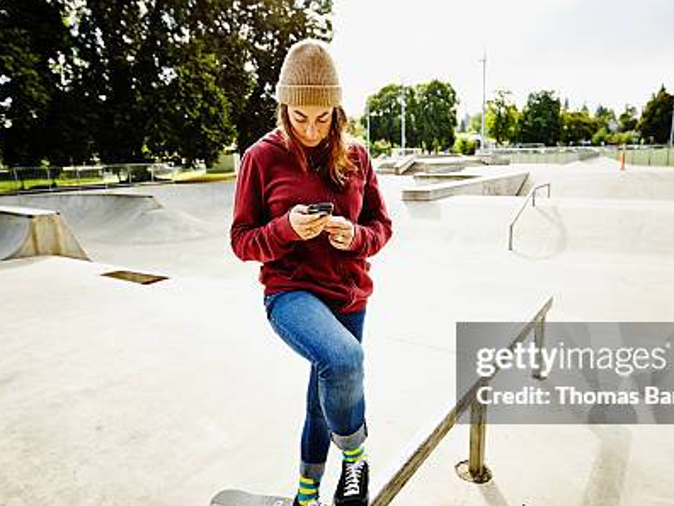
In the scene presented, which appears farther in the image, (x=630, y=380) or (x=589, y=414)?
(x=630, y=380)

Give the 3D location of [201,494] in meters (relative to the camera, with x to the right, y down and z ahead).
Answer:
(-0.74, 1.34, 2.57)

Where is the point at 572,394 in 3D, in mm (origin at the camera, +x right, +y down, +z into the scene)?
(1979, 1179, 3683)

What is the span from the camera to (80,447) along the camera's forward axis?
3.03 metres

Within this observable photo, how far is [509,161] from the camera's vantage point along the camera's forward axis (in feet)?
139

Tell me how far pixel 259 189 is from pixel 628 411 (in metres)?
3.40

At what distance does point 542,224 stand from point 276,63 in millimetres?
24169

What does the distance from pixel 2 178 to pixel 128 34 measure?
29.9 ft

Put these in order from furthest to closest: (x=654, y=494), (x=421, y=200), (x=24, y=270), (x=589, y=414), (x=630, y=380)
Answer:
1. (x=421, y=200)
2. (x=24, y=270)
3. (x=630, y=380)
4. (x=589, y=414)
5. (x=654, y=494)

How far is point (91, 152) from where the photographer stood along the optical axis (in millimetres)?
24338

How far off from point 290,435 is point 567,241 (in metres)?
9.61

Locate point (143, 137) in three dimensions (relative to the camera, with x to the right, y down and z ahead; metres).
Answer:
(-10.09, -6.11, 24.70)

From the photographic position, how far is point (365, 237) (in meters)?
1.82

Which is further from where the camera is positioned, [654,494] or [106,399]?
[106,399]

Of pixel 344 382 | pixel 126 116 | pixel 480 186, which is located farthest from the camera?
pixel 126 116

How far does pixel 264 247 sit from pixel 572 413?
2.95 m

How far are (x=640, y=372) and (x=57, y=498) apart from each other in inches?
184

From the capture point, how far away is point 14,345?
4656mm

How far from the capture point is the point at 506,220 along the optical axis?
11678mm

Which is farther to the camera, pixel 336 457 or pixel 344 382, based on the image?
pixel 336 457

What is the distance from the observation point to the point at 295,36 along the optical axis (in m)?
30.5

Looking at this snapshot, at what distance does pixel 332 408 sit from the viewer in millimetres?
1649

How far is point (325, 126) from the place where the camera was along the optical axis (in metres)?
1.82
